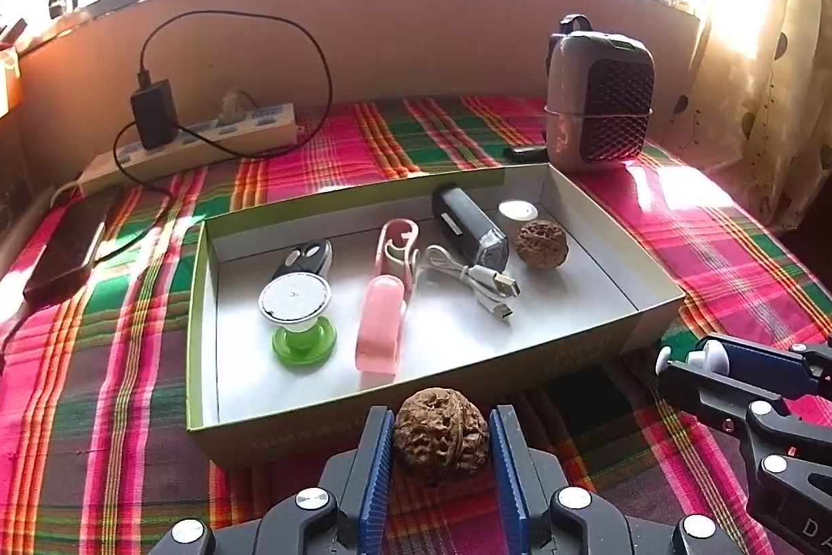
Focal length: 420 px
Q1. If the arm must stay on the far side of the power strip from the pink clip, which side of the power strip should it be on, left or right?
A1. Left.

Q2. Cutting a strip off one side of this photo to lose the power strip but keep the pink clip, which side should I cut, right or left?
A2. Left.

